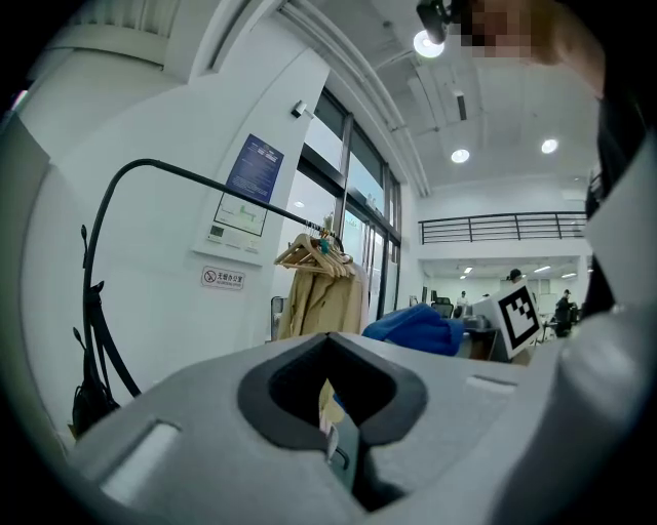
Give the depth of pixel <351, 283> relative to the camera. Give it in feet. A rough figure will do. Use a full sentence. Pixel <351, 283> is at a depth of 2 ft.
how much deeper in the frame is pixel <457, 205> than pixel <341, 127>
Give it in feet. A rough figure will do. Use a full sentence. Pixel <457, 205> is more remote from the camera than pixel <341, 127> by 5 ft.
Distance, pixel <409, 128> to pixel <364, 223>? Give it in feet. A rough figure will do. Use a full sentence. Measured point to point, pixel <409, 128> and pixel <364, 223> are 10 ft apart.
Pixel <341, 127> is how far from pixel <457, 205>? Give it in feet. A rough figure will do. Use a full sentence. The direct distance between pixel <457, 205> and pixel <341, 127> works out to 14 ft.
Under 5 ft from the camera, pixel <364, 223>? Nope
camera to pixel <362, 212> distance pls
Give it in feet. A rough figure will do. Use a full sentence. From the lens, pixel <362, 212> is about 8 ft away.
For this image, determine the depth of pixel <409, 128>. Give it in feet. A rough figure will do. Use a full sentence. The estimated depth of pixel <409, 128> from the camera is 10 ft.
